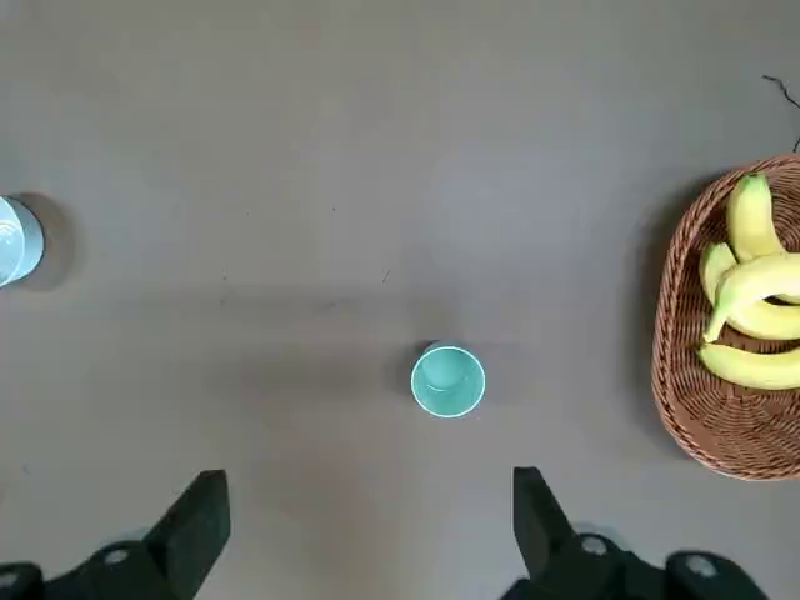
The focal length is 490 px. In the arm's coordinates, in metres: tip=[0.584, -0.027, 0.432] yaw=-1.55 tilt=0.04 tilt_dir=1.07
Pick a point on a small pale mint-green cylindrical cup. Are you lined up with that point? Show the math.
Small pale mint-green cylindrical cup: pixel (448, 378)
Spot straight below the gripper: (409, 313)
Error right in the picture ≈ 0.045 m
Error up in the picture ≈ -0.075 m
Picture right, in the arm's axes = (cos(yaw), sin(yaw)) = (cos(-1.55), sin(-1.55)) = (0.021, -1.000)
Picture up, in the arm's axes = (-sin(yaw), cos(yaw)) = (1.000, 0.021)
Move = error right · picture right + error up · picture up = 0.045 · (0.021, -1.000) + (-0.075) · (1.000, 0.021) = (-0.074, -0.047) m
Target = tip + move = (0.584, -0.027) + (-0.074, -0.047) = (0.510, -0.074) m
Distance to move = √((-0.074)² + (-0.047)²) = 0.088 m
Lined up (within 0.02 m)? 0.088 ≥ 0.02, so no
